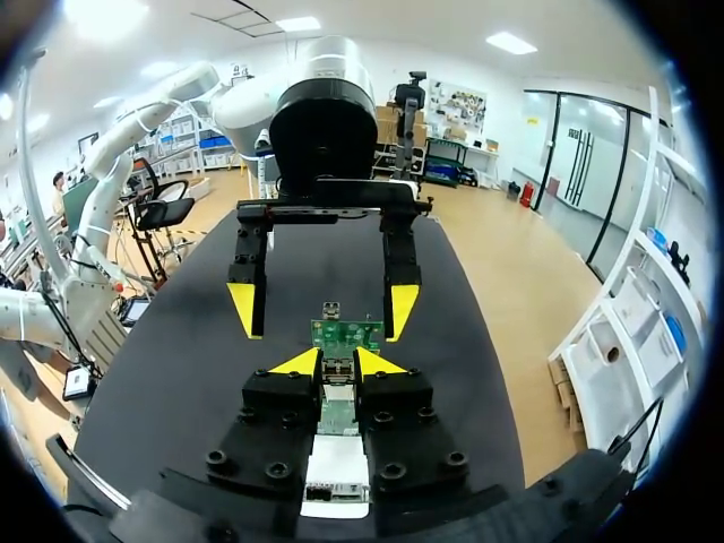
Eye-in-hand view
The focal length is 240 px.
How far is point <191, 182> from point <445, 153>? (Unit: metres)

around 4.136 metres

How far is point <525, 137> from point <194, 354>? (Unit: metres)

around 5.161 metres

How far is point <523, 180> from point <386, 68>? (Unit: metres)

around 3.153 metres

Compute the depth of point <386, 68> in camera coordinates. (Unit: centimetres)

around 289.4 centimetres

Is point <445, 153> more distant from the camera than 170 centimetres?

yes

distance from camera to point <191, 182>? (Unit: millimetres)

around 2857 millimetres

